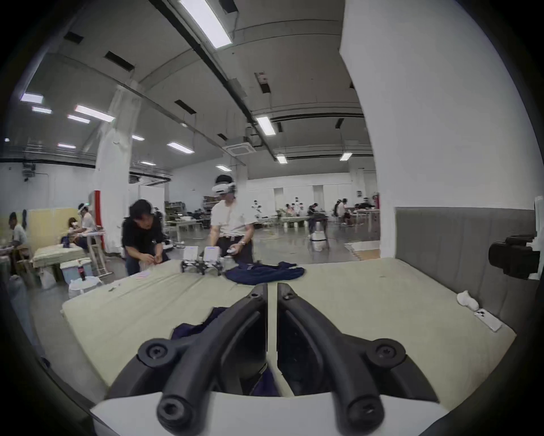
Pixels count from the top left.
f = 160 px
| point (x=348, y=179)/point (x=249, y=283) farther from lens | Point (x=348, y=179) |
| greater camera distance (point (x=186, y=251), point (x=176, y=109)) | Point (x=176, y=109) |
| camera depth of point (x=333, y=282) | 0.78 m |
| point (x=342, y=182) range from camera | 7.57 m |
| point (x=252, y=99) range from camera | 5.03 m |
